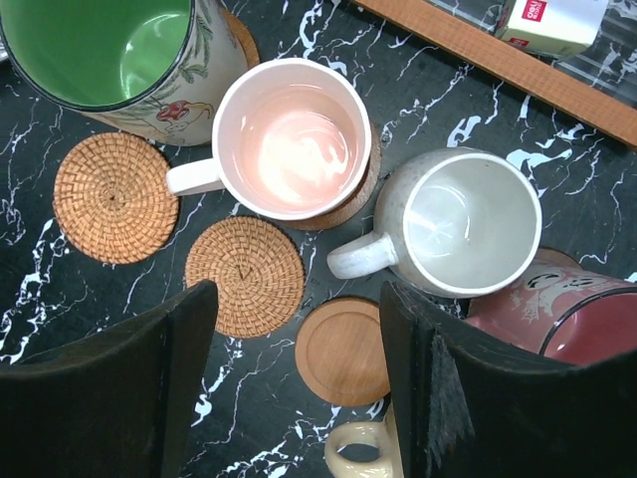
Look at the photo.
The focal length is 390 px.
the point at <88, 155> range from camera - 31.6 centimeters
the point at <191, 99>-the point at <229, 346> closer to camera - The point at <191, 99>
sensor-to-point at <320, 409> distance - 32.8 centimeters
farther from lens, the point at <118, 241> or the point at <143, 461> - The point at <118, 241>
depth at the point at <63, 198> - 32.1 centimeters
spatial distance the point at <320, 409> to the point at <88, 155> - 28.4 centimeters
